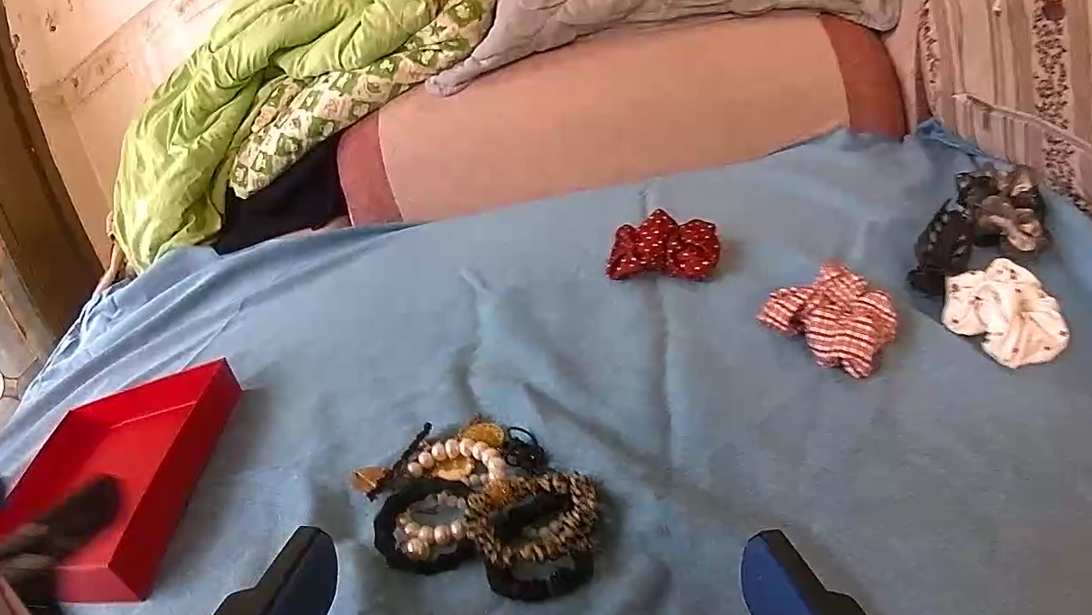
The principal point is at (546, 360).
(1) Estimate where the gold-and-black scrunchie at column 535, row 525 is relative to the camera in 3D, returning x, y, z in mm with axes x forward, y left, z up.
Solution: (262, 1, -70)
